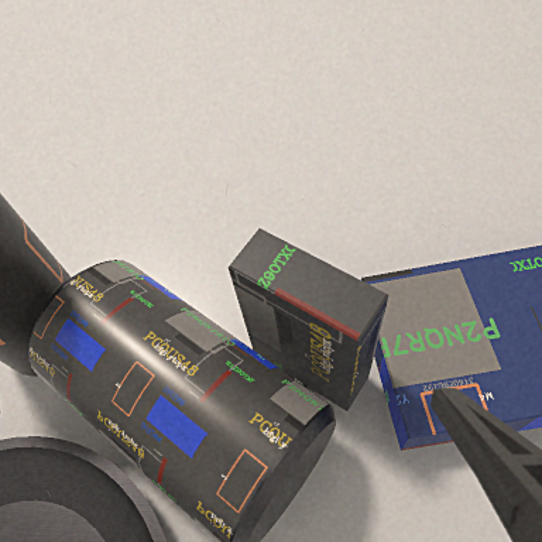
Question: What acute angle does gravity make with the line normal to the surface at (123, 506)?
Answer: 37°.

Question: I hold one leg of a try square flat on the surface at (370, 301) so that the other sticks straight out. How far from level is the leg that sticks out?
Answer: 89°.

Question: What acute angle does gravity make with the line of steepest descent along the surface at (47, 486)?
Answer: 62°.

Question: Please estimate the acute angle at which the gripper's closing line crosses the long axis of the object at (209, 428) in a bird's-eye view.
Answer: 40°.

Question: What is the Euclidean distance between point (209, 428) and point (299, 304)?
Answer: 5 centimeters.

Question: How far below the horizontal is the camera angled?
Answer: 60°.

